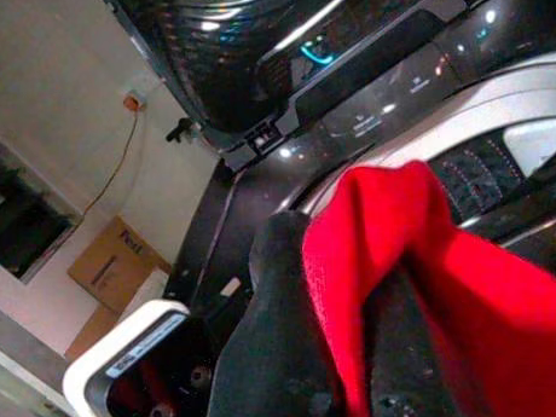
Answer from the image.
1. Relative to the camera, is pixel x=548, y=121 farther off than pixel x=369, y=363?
Yes.
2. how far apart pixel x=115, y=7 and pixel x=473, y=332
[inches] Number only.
29.8
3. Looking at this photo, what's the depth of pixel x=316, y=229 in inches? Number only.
2.9
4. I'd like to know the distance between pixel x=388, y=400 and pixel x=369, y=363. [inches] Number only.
0.2
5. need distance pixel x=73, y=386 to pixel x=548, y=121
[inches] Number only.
22.1
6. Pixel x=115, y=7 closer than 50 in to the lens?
Yes.
